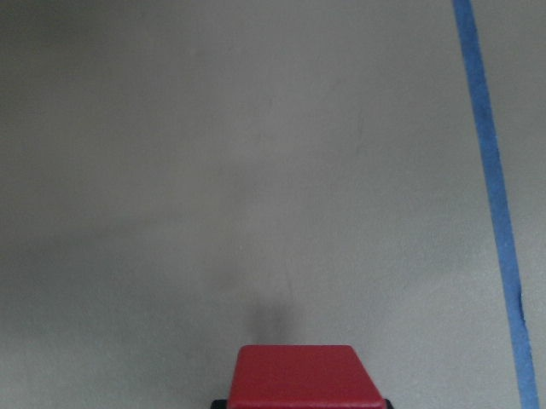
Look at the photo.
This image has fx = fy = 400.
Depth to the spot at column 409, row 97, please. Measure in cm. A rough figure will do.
20
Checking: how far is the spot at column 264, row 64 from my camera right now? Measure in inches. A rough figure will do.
8
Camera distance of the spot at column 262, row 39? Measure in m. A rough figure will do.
0.19
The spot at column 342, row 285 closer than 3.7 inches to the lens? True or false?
False.
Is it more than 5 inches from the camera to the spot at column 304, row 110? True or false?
True.
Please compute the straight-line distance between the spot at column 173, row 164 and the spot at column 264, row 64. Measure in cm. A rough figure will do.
7
